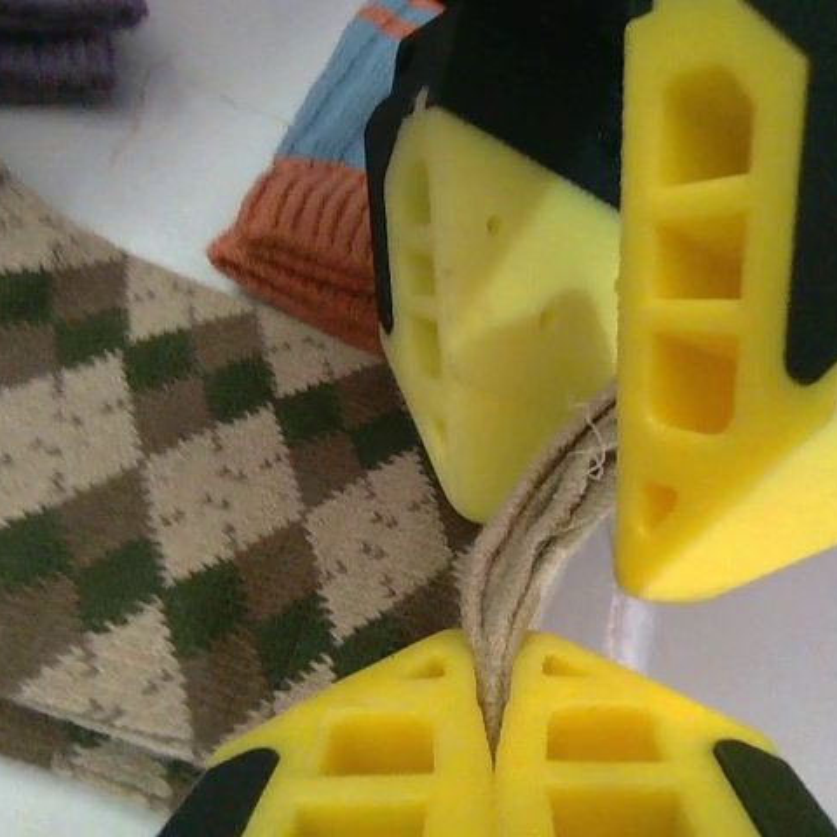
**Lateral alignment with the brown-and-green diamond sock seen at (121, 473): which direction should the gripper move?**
left

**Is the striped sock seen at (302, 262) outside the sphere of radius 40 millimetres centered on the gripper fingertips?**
yep

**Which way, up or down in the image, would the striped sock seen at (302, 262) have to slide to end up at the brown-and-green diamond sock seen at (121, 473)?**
down

